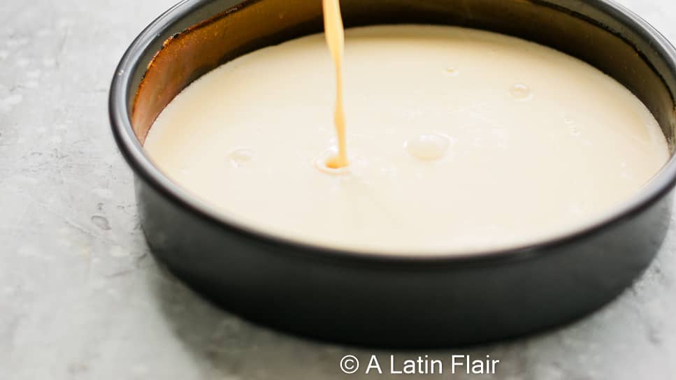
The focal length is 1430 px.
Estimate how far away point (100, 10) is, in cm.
77.2
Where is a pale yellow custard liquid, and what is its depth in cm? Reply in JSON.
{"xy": [410, 142], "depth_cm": 62.5}
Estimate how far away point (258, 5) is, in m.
0.679
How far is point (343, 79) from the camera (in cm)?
67.7
